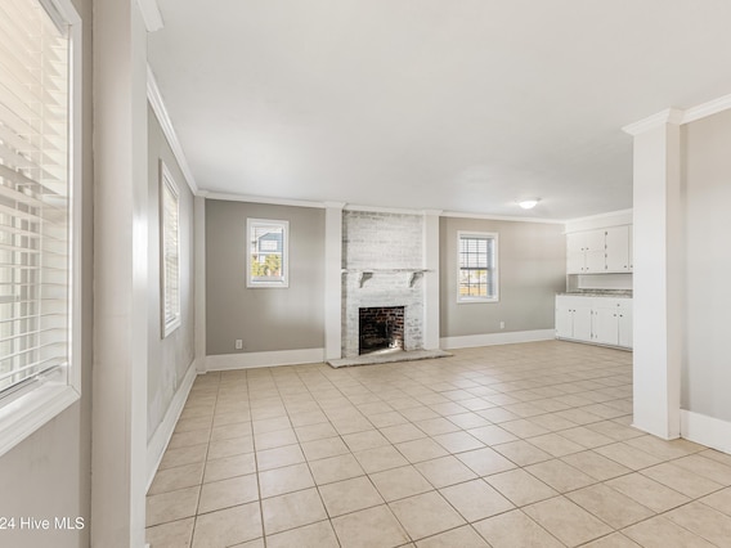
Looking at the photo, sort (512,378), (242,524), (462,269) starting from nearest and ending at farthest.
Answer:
(242,524) < (512,378) < (462,269)

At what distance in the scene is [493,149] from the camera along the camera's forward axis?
3.58 metres

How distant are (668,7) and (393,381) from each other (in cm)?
425

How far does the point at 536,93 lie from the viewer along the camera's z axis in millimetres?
2482

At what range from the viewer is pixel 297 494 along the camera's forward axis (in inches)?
89.4

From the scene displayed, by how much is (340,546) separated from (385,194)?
4498 mm

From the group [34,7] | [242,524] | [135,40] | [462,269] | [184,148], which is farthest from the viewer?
[462,269]

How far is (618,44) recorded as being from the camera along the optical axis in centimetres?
194

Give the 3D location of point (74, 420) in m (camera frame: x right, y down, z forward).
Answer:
(-1.07, 0.54, 1.39)

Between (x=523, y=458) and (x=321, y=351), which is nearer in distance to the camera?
(x=523, y=458)

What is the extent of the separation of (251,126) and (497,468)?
128 inches

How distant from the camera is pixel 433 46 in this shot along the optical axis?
6.60 feet

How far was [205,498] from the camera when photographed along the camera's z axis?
2.26 metres

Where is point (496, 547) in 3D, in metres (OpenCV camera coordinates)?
(0.64, 1.34, 1.76)

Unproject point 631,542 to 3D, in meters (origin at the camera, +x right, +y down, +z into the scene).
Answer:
(1.33, 1.34, 1.77)

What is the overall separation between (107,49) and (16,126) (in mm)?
652

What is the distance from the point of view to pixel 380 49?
205cm

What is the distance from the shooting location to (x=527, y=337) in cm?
750

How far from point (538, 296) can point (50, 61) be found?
26.4ft

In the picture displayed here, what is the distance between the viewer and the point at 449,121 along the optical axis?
295 centimetres

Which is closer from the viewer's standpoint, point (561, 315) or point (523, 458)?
point (523, 458)

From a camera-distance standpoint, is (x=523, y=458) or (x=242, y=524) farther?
(x=523, y=458)

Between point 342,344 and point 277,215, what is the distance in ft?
7.65
